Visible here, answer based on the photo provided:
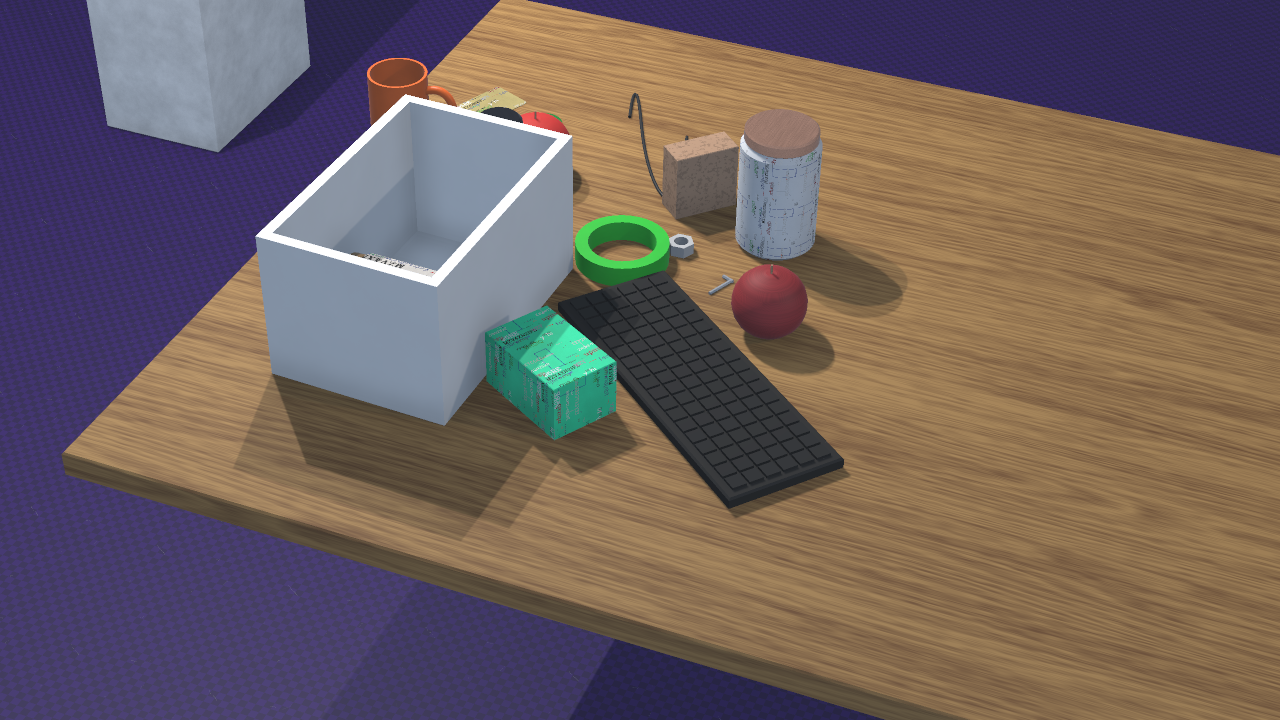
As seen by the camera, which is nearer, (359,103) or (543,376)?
(543,376)

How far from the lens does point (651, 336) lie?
2122 mm

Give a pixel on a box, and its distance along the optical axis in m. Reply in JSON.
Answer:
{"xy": [700, 175], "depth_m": 2.299}

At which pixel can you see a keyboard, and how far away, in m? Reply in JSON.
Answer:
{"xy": [701, 389], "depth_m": 2.050}

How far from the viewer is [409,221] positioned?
2.266 meters

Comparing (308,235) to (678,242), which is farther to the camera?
(678,242)

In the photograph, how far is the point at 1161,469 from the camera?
1.990 metres

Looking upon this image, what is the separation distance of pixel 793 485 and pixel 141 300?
1761mm

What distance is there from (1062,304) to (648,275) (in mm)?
450

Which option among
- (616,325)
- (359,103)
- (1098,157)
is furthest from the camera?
(359,103)

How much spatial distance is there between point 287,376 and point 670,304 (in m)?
0.410

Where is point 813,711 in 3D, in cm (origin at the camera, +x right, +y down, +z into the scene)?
(23.0, 46.7, 270.3)

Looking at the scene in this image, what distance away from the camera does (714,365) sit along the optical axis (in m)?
2.081

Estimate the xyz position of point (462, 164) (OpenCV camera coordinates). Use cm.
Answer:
(-19.3, -21.2, 220.8)

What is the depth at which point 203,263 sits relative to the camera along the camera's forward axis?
11.457 ft

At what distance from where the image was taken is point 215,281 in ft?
11.322

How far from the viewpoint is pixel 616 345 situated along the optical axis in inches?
82.89

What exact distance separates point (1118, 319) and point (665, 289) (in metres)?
0.487

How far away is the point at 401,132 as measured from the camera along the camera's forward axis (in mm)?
2190
